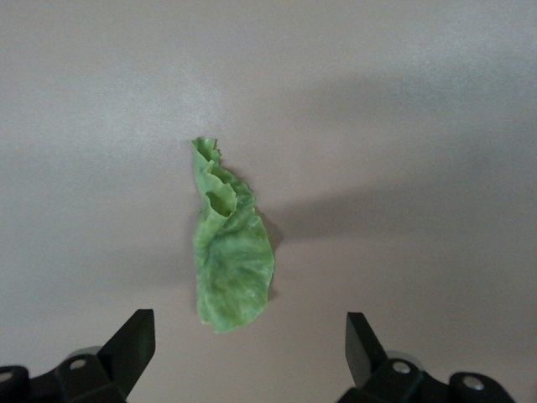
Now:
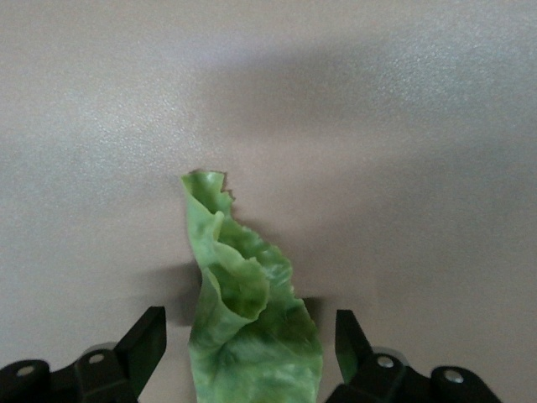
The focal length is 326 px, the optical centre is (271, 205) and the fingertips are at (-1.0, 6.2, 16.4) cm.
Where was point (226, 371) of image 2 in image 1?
[214, 259]
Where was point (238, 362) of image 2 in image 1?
[221, 254]
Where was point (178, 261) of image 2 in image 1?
[188, 192]
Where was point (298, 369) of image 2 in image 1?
[258, 264]
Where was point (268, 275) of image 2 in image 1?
[239, 201]
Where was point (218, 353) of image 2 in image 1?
[209, 246]
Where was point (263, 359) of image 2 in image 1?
[236, 255]
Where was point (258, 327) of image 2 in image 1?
[233, 231]
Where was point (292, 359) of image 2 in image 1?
[254, 257]
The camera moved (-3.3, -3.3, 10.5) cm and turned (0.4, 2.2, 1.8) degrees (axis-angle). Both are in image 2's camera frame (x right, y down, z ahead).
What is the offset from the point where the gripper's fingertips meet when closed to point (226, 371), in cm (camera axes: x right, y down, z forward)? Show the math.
Match in image 1: (214, 259)
Lens distortion: small
Corrected for the turn = (214, 259) rotated by (-0.4, -2.2, -1.8) degrees = (203, 264)
Disparity in y = 264 - 371 = -107 px
Pixels from centre = 264 - 205 = 59 px
Depth = (focal length × move down - pixels from centre × move ahead) / disparity = (326 × (-3.3) - 59 × 10.5) / (-107) = (-1075.8 - 619.5) / (-107) = -1695.3 / (-107) = 15.8 cm
Right of the camera = (x - centre x) × depth / focal length = (226 - 271) × 15.8 / 326 = -2.2 cm
Down from the camera = (y - centre y) × depth / focal length = (371 - 205) × 15.8 / 326 = 8.0 cm
From the fingertips = (right, down, depth) - fingertips = (-2.2, 8.0, 15.8) - (-1.0, 6.2, 16.4) = (-1.2, 1.8, -0.6) cm
Is that point where the fingertips would close? no
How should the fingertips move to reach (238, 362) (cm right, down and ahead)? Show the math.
Match in image 1: (221, 254)
Lens distortion: small
Corrected for the turn = (221, 254) rotated by (-0.4, -2.2, -1.8) degrees = (210, 258)
Disparity in y = 258 - 362 = -104 px
Pixels from centre = 258 - 205 = 53 px
Depth = (focal length × move down - pixels from centre × move ahead) / disparity = (326 × (-3.3) - 53 × 10.5) / (-104) = (-1075.8 - 556.5) / (-104) = -1632.3 / (-104) = 15.7 cm
Right of the camera = (x - centre x) × depth / focal length = (238 - 271) × 15.7 / 326 = -1.6 cm
Down from the camera = (y - centre y) × depth / focal length = (362 - 205) × 15.7 / 326 = 7.6 cm
From the fingertips = (right, down, depth) - fingertips = (-1.6, 7.6, 15.7) - (-1.0, 6.2, 16.4) = (-0.6, 1.4, -0.7) cm
Is that point where the fingertips would close? maybe
